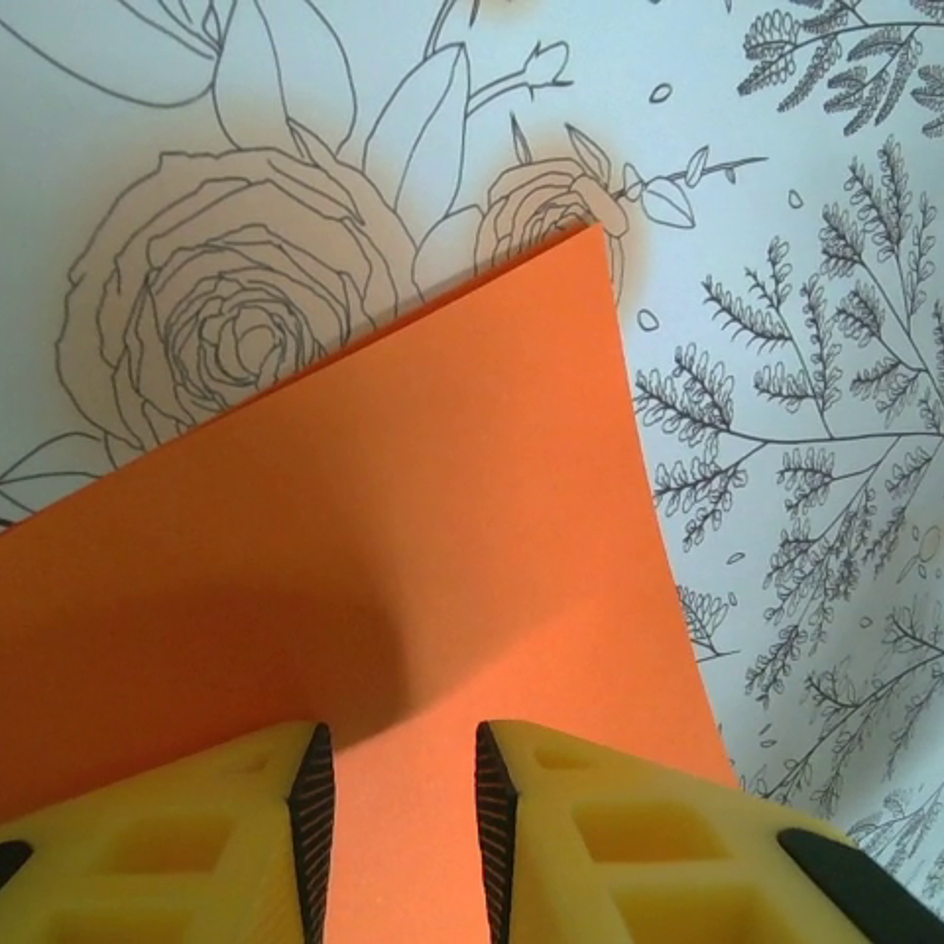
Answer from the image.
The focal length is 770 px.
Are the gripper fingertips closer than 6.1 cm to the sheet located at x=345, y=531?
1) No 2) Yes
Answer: 2) Yes
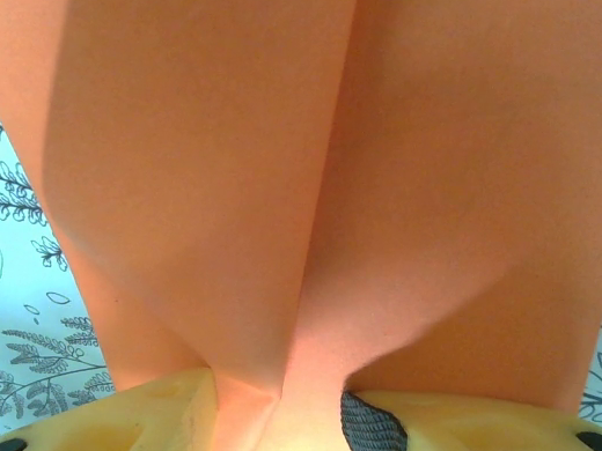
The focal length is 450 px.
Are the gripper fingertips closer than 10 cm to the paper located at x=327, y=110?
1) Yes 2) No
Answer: 1) Yes
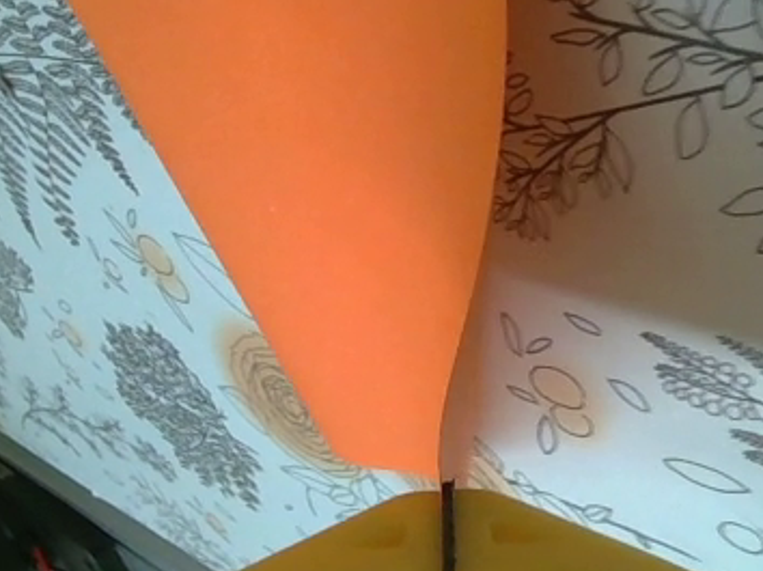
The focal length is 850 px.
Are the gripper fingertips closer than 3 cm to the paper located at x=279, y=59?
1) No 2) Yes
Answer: 1) No
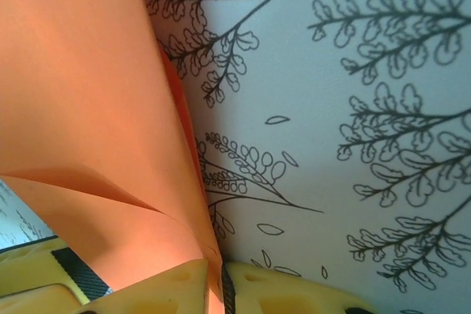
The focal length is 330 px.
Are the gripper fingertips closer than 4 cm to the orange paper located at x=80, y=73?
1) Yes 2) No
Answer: 2) No
